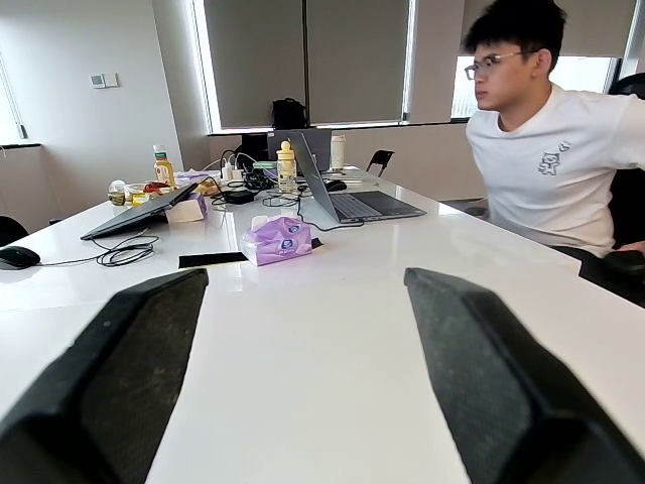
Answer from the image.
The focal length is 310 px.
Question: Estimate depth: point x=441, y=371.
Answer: ~0.078 m

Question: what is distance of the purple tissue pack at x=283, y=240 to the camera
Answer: ~0.570 m

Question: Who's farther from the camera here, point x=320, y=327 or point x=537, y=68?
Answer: point x=537, y=68

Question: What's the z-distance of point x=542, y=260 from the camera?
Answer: ~0.546 m

